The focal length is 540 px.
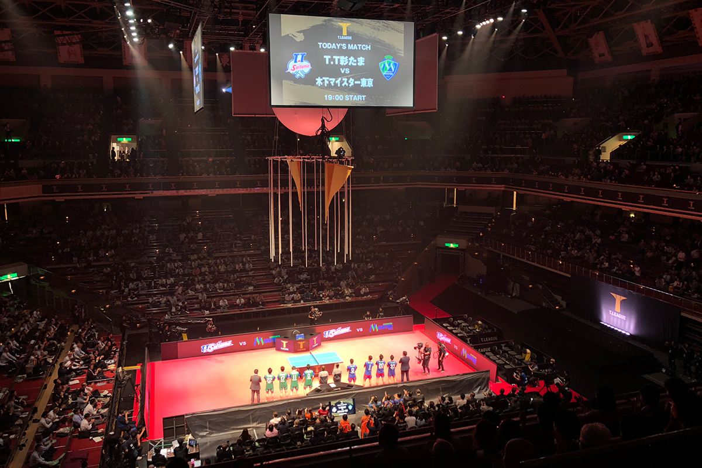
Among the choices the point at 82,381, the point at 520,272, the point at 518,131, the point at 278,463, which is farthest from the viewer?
the point at 518,131

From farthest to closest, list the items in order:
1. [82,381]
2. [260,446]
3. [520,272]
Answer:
[520,272]
[82,381]
[260,446]

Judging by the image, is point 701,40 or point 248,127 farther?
point 248,127

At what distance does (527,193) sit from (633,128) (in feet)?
21.7

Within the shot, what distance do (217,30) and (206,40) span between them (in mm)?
1266

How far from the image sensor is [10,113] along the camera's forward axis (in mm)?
29906

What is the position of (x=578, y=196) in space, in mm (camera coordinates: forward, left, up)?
(26547, -11196, 1825)

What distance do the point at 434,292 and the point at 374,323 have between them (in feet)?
24.2

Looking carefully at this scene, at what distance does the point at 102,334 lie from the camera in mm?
22391

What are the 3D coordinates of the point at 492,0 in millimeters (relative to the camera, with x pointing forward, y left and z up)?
(17062, -4462, 7381)

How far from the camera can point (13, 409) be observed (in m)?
14.5

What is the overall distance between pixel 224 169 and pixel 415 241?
12110 mm

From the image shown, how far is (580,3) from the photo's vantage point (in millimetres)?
25344

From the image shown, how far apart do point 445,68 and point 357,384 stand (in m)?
25.6

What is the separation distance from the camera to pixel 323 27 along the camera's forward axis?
11008mm

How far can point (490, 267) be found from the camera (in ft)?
101

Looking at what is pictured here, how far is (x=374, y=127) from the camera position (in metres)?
37.2

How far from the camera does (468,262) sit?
33.2 m

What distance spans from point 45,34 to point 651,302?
108 feet

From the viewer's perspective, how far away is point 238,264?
92.0 ft

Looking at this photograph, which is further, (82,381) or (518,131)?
(518,131)

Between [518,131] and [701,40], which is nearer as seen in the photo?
[701,40]

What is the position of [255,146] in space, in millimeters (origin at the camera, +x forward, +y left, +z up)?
(33438, 5920, 5413)
